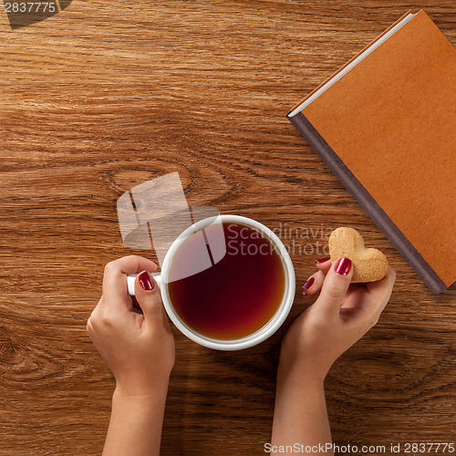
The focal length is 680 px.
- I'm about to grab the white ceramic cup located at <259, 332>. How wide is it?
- Approximately 10.8 cm
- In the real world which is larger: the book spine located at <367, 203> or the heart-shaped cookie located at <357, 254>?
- The book spine
